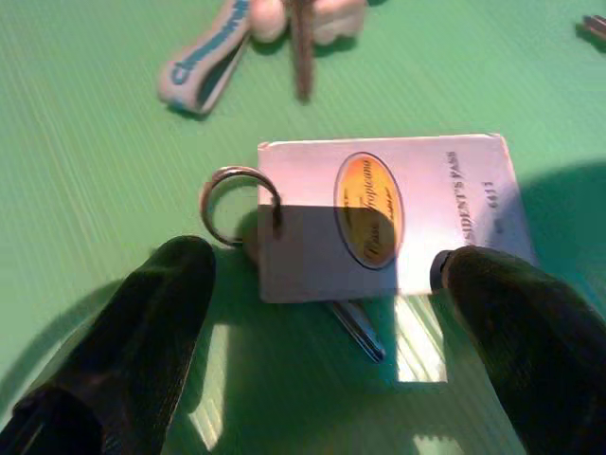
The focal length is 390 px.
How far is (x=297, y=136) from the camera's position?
0.124 m

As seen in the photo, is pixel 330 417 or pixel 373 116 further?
pixel 373 116

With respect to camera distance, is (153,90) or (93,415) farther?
(153,90)

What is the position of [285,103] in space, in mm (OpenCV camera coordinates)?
(-7, -42, 129)

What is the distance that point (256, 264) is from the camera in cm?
11.1

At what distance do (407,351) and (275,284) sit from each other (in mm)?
41

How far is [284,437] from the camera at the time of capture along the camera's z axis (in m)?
0.102

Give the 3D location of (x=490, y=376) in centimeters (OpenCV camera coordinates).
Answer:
(3.8, 3.1, 8.1)

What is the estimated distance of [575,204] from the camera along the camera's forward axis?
11.5 centimetres

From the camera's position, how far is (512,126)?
0.404 ft

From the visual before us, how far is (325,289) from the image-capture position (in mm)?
105

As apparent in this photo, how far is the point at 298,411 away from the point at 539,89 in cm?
12.6

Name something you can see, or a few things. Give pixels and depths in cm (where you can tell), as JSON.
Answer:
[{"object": "white card", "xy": [388, 222], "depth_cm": 11.1}, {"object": "key ring", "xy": [236, 203]}]

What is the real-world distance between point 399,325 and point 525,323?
0.137 feet

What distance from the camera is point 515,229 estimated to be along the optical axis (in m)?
0.111

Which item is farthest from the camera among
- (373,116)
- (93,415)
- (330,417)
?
(373,116)

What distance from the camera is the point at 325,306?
0.357 ft

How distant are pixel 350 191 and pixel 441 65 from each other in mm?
59
